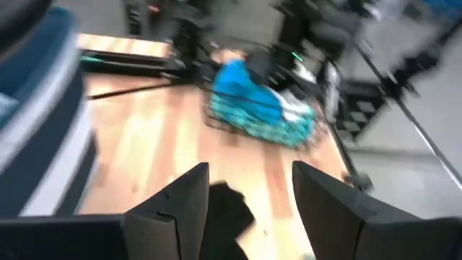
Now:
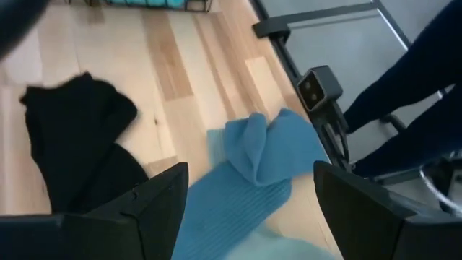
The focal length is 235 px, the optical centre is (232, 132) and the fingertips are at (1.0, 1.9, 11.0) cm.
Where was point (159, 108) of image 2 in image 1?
[269, 223]
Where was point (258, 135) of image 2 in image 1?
out of view
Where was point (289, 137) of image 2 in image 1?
out of view
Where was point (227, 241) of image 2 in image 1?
out of view
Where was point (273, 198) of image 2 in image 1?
out of view
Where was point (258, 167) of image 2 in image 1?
out of view
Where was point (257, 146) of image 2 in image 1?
out of view
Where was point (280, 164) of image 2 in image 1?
out of view
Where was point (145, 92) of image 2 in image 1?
[260, 206]
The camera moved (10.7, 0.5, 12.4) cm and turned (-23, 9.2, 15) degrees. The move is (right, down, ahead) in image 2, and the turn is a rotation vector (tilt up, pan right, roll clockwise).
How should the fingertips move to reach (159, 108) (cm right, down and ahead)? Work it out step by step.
Same point in image 1: (269, 223)
Lens distortion: small
With the camera's turn undone = (269, 223) rotated by (23, -9.2, -15) degrees = (238, 118)
Parallax in x = 238 − 159 = 79 px
Pixels from centre = 238 − 232 = 6 px
Depth = (focal length × move right − pixels from centre × move ahead) / parallax = (235 × 10.7 − 6 × 12.4) / 79 = (2514.5 − 74.4) / 79 = 2440.1 / 79 = 30.9 cm
Right of the camera = (x − centre x) × depth / focal length = (159 − 232) × 30.9 / 235 = -9.6 cm
Down from the camera = (y − centre y) × depth / focal length = (108 − 132) × 30.9 / 235 = -3.2 cm
From the fingertips = (right, down, depth) − fingertips = (-9.6, -3.2, 30.9) − (1.0, 1.9, 11.0) = (-10.6, -5.1, 19.9) cm
Is that point where the fingertips would close? no
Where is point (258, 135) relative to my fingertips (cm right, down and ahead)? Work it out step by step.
Same point in image 1: out of view, so can't triangulate
Depth by eye ≈ 26.3 cm
Right of the camera = (x − centre x) × depth / focal length = (258 − 232) × 26.3 / 235 = 2.9 cm
Down from the camera = (y − centre y) × depth / focal length = (135 − 132) × 26.3 / 235 = 0.3 cm
From the fingertips = (right, down, depth) − fingertips = (2.9, 0.3, 26.3) − (1.0, 1.9, 11.0) = (1.9, -1.6, 15.3) cm
Is that point where the fingertips would close? no
